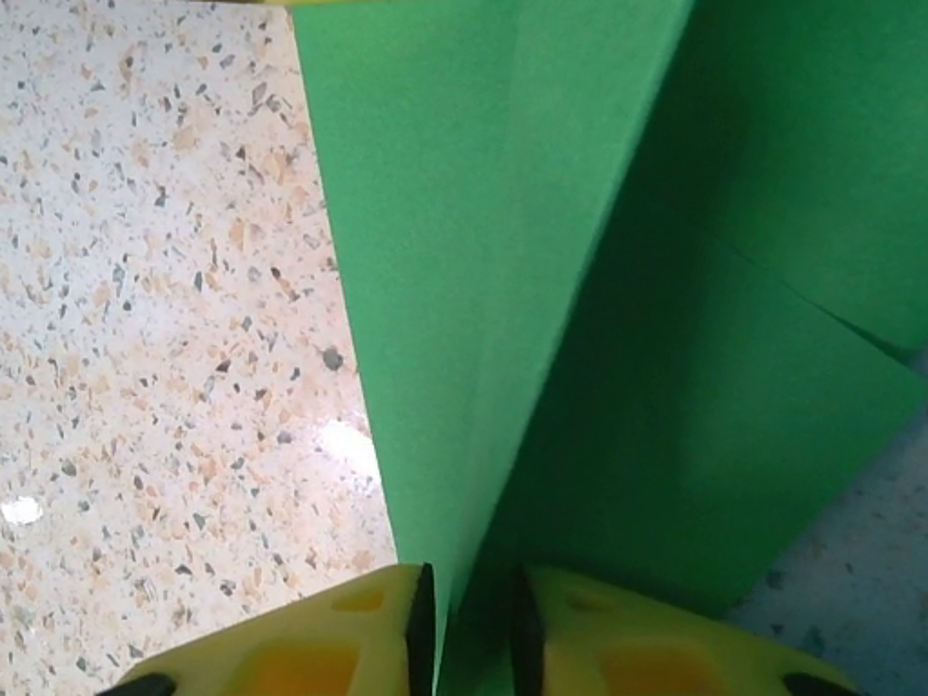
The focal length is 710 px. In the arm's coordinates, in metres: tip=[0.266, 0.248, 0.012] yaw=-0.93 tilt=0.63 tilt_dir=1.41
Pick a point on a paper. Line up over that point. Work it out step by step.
Paper: at (698, 166)
Where the gripper would land: (474, 600)
Gap right in the picture ≈ 0.029 m
Gap up in the picture ≈ 0.052 m
Picture right, in the arm's axes = (cos(yaw), sin(yaw)) = (cos(-0.93), sin(-0.93)) = (0.598, -0.802)
Picture up, in the arm's axes = (-sin(yaw), cos(yaw)) = (0.802, 0.598)
Move = gap right * picture right + gap up * picture up = 0.029 * (0.598, -0.802) + 0.052 * (0.802, 0.598) = (0.059, 0.008) m
New position = tip + move = (0.266, 0.248) + (0.059, 0.008) = (0.325, 0.256) m
Length of the move = sqrt(0.059^2 + 0.008^2) = 0.060 m
Lined up to begin with (within 0.02 m)? 0.060 >= 0.02, so no
